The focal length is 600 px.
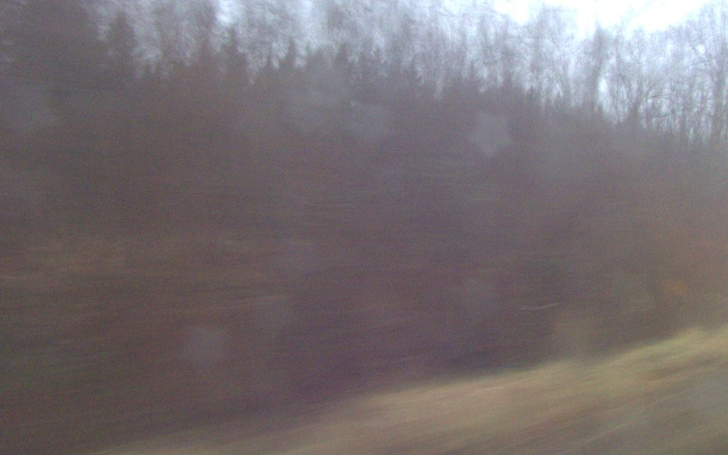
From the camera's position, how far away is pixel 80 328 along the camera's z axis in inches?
356

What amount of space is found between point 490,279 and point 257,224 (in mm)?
4262

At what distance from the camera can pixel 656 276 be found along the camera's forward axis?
1207cm

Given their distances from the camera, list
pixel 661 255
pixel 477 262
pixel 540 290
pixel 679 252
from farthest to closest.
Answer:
pixel 679 252
pixel 661 255
pixel 540 290
pixel 477 262

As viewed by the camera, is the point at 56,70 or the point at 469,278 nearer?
the point at 56,70

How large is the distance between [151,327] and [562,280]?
7566mm

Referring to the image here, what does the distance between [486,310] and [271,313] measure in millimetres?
3449

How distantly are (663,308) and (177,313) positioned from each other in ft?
32.8

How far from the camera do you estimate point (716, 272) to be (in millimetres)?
14101

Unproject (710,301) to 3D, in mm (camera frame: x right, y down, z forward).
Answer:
(7987, 1637, 13356)

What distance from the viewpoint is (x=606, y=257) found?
12.3m

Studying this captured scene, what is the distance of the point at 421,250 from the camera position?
9.45 metres

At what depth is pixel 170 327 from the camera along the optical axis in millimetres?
6312

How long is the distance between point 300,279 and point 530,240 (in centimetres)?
427

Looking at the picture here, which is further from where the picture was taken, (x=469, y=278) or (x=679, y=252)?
(x=679, y=252)

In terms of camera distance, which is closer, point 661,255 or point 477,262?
point 477,262

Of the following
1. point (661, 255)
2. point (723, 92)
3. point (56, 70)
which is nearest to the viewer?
point (56, 70)

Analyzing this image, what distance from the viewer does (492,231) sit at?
1003 centimetres

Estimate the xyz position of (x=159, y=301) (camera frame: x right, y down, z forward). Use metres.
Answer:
(-1.95, 0.69, 5.92)

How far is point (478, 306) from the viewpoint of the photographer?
9.30m

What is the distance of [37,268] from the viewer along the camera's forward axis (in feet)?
25.6

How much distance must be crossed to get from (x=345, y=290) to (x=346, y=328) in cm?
52

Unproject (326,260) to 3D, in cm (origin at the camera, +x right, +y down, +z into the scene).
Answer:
(-49, 43, 818)
